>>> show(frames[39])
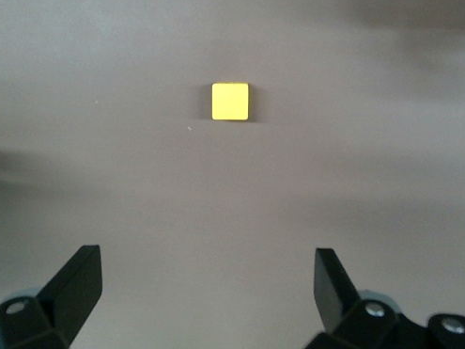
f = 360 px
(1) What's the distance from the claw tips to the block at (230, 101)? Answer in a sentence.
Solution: The distance from the fingertips to the block at (230, 101) is 34.8cm.
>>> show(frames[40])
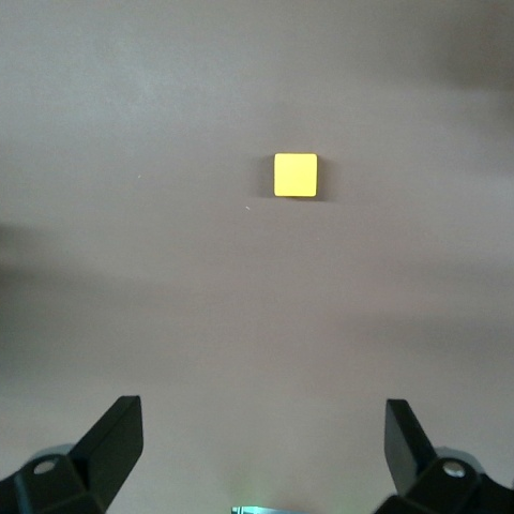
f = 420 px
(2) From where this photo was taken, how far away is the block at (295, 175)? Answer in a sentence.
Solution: The depth of the block at (295, 175) is 48.8cm.
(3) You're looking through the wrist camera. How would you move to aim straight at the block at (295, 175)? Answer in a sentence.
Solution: To line the gripper up with the block at (295, 175), it should move 1.4cm to the right and 12.0cm up.
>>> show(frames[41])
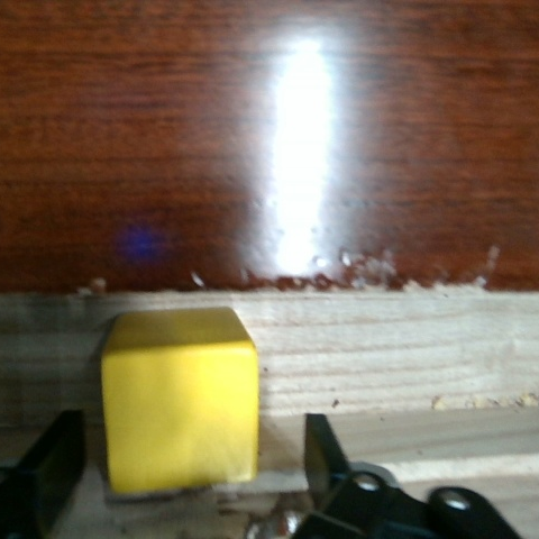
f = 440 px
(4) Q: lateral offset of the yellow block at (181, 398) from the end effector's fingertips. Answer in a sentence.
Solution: Lining my fingers up with the yellow block at (181, 398) takes a sideways move of 0.3cm to the left.
